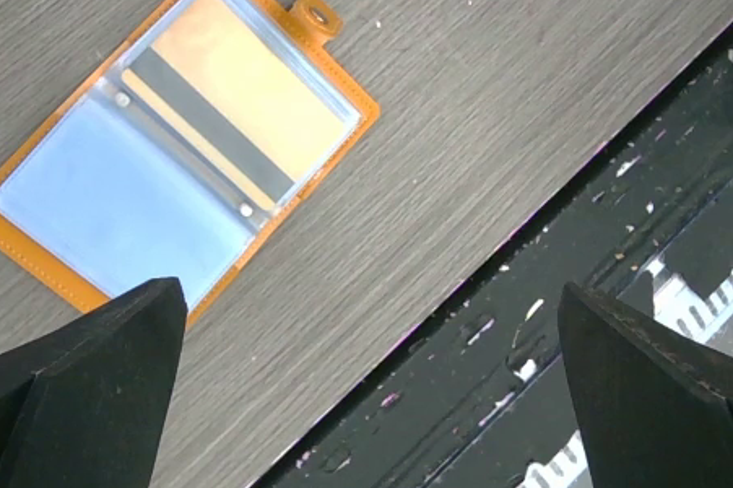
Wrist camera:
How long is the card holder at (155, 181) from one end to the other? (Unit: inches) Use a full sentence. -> The estimated length of the card holder at (155, 181) is 6.7 in.
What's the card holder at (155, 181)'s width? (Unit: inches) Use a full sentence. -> The width of the card holder at (155, 181) is 4.0 in.
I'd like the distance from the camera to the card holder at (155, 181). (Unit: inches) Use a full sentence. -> The depth at the card holder at (155, 181) is 11.9 in.
